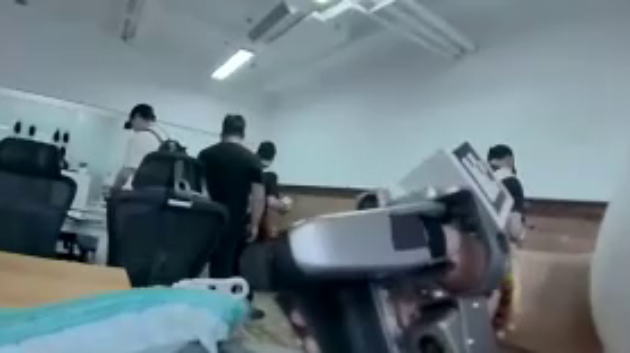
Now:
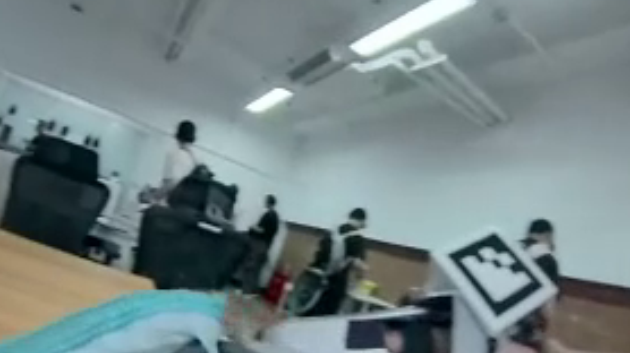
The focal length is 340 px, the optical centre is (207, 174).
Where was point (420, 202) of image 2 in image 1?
[399, 144]
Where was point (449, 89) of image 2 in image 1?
[412, 25]
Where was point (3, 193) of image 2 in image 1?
out of view
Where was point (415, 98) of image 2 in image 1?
[380, 39]
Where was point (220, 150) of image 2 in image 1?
[189, 122]
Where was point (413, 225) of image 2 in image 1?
[396, 167]
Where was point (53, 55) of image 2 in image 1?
[6, 55]
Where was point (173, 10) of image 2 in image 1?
out of view
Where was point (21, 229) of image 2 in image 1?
out of view
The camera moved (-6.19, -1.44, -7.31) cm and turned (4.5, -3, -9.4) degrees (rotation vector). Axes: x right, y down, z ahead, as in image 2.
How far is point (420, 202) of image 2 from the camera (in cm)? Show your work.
Match in image 1: (399, 144)
Lens distortion: too large to triangulate
Depth ≈ 326.2 cm
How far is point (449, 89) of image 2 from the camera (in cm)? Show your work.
Match in image 1: (412, 25)
Lens distortion: too large to triangulate
Depth ≈ 253.4 cm
